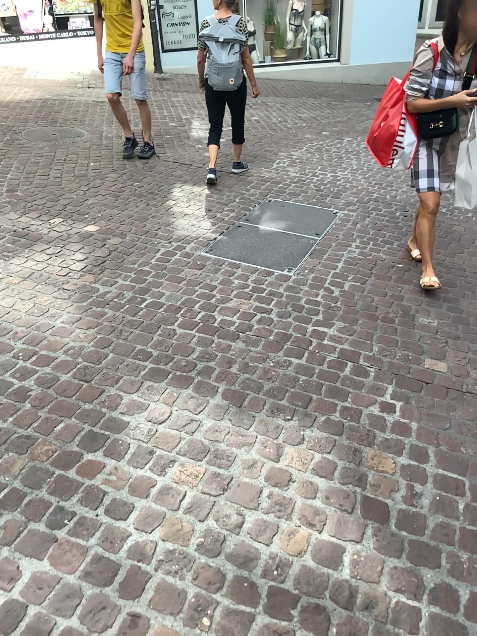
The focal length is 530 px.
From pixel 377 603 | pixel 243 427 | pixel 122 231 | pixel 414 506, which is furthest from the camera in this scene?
pixel 122 231

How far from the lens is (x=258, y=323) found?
107 inches

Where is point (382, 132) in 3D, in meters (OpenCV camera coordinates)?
(0.84, -1.04, 3.06)

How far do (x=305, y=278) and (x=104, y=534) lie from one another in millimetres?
1993

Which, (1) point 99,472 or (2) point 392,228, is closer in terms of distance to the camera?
(1) point 99,472

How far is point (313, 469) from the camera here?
6.16 ft

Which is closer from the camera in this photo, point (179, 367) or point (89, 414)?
point (89, 414)

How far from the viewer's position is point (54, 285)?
9.71 feet

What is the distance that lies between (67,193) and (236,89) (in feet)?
5.43

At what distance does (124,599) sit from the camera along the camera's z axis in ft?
4.76

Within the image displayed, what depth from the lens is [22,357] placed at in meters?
2.36

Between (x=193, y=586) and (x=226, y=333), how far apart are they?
4.33 ft

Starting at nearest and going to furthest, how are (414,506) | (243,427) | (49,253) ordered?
(414,506), (243,427), (49,253)

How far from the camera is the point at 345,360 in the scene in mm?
2477

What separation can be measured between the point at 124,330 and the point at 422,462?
147 centimetres

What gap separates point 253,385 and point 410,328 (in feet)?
3.19

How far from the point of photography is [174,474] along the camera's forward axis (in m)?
1.83

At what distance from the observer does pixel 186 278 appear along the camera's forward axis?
312 cm

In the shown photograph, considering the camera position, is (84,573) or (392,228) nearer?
(84,573)

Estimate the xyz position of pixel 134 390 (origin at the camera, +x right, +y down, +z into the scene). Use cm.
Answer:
(-43, 33, 221)

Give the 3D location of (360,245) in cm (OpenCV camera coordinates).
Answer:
(85, -45, 367)

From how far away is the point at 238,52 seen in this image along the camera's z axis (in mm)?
4309

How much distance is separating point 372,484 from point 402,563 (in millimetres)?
298
